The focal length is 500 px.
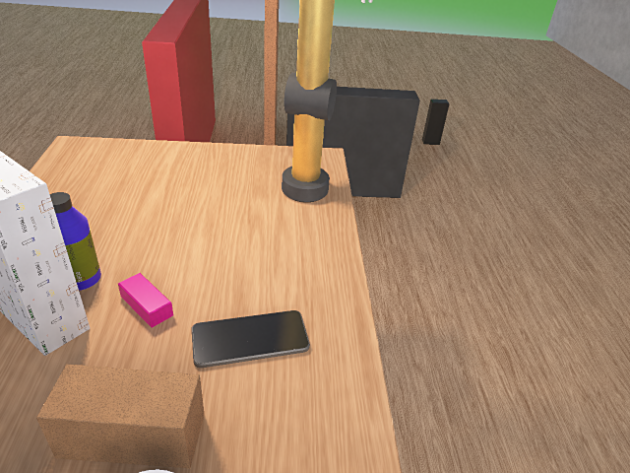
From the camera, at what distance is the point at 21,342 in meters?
0.639

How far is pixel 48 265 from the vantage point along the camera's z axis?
573 millimetres

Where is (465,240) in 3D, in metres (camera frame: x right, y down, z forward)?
(0.646, 0.019, 2.137)

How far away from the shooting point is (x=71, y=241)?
0.668 meters

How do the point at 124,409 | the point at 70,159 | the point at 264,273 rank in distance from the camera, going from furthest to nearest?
the point at 70,159, the point at 264,273, the point at 124,409

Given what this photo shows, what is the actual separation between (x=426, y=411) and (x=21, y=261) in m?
1.219

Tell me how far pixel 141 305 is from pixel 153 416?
0.207 metres

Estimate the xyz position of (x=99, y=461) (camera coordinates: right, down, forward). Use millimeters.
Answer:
(-221, 232, 523)

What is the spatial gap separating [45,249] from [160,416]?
0.229 m

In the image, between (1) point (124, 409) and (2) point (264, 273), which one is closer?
(1) point (124, 409)

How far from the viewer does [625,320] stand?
1.811m

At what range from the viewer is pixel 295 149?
89.3 centimetres

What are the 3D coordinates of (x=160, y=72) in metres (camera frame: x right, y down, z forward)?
(-0.553, -0.589, 1.820)

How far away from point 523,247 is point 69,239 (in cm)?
189.9

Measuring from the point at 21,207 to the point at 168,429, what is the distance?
26.8cm

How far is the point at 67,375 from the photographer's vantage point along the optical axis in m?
0.517

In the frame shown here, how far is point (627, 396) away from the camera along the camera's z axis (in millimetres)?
1544

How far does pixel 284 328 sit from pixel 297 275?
4.62 inches

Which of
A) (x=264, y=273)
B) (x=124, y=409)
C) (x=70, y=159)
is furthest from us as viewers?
(x=70, y=159)

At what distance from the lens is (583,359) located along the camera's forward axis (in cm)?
165.4

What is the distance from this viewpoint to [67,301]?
2.015ft

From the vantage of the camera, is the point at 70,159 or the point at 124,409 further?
the point at 70,159
